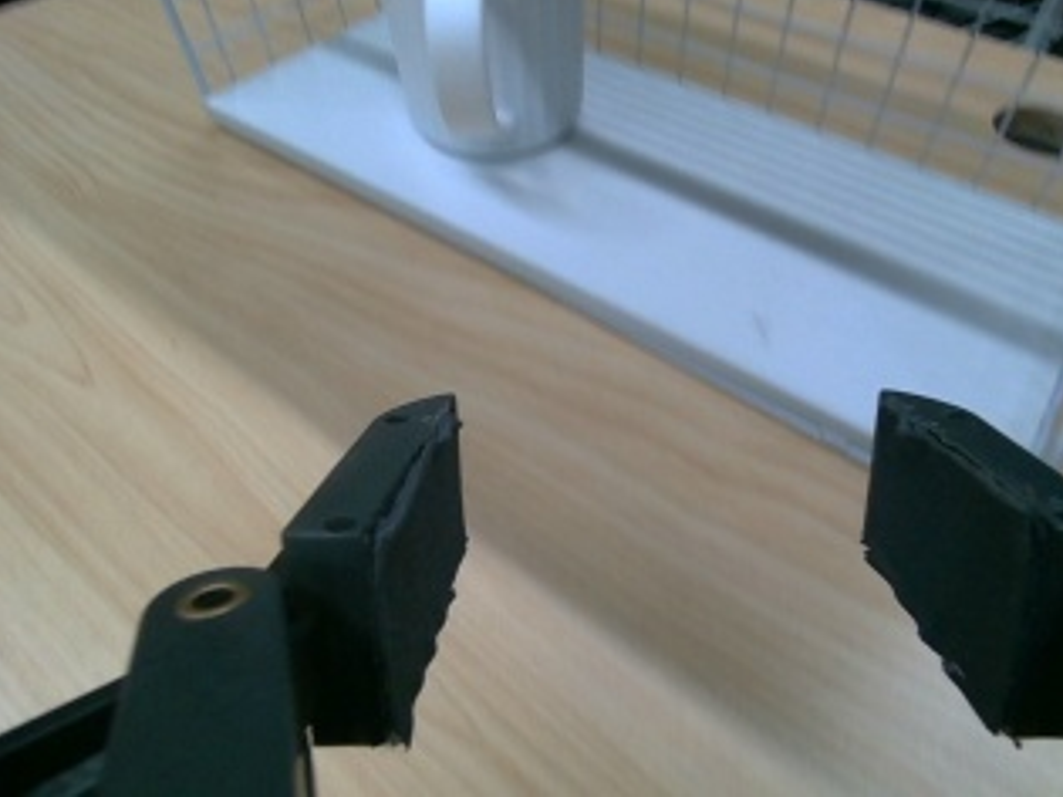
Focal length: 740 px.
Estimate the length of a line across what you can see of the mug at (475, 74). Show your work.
Physical size ≈ 7.7 cm
Endpoints: (399, 74), (582, 74)
Size in the image = 582 − 399 = 183 px
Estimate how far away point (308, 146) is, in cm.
33.4
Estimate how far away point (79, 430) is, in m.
0.252
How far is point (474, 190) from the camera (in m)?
0.315
